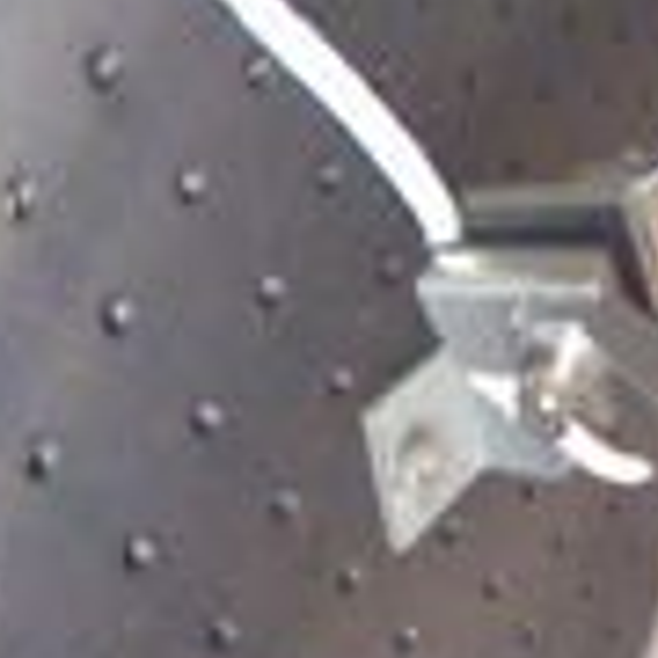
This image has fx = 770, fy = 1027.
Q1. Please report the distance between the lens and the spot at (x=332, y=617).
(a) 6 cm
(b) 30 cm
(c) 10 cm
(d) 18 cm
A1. (d)

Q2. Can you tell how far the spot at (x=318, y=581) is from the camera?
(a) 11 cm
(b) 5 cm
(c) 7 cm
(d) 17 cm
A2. (d)

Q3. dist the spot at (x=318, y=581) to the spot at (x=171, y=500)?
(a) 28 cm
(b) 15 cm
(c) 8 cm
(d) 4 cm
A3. (d)

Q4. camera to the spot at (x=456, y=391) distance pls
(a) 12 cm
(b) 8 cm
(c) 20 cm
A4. (c)

